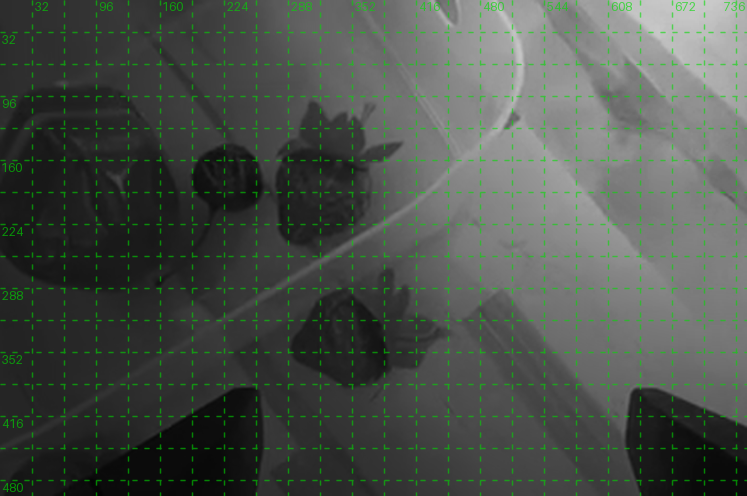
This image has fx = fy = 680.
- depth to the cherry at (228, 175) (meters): 0.226
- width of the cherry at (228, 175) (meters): 0.024
